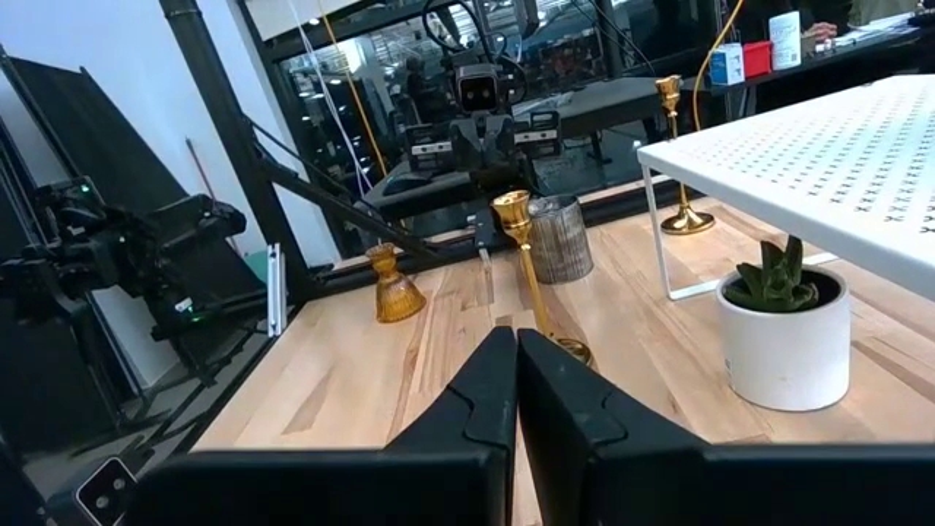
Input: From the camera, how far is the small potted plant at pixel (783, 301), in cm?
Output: 29.3 centimetres.
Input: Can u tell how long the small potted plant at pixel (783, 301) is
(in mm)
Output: 105 millimetres.
